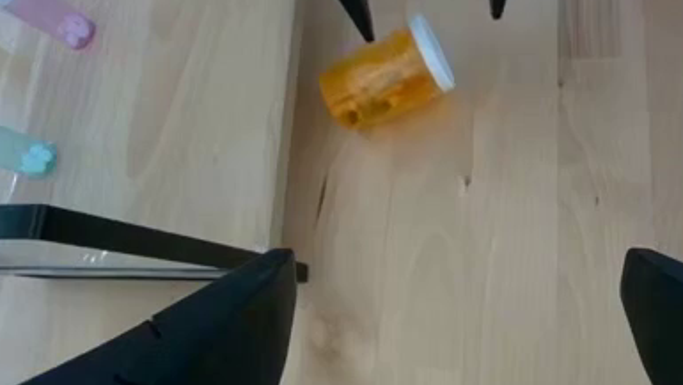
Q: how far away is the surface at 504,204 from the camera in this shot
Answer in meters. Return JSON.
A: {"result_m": 0.307}
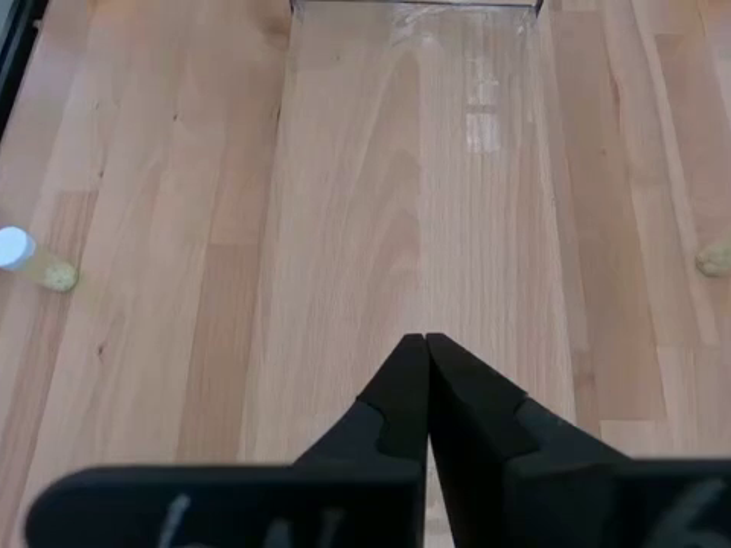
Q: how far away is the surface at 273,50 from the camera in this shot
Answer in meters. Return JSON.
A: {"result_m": 0.444}
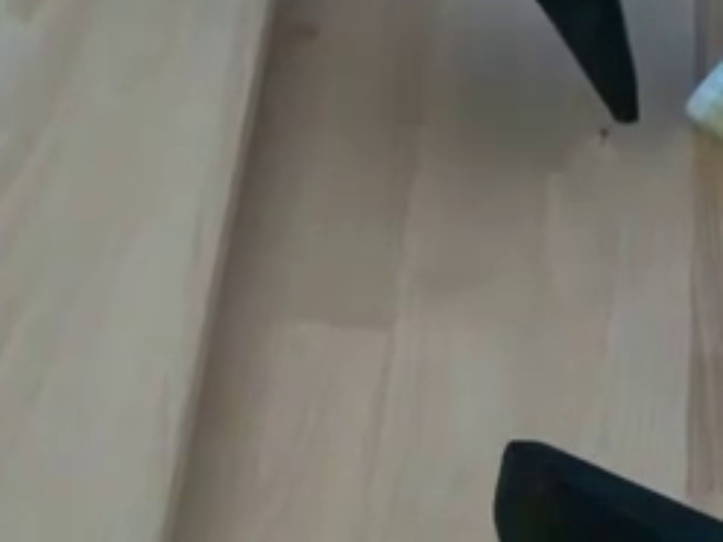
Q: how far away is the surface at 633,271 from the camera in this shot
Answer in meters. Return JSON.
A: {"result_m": 0.348}
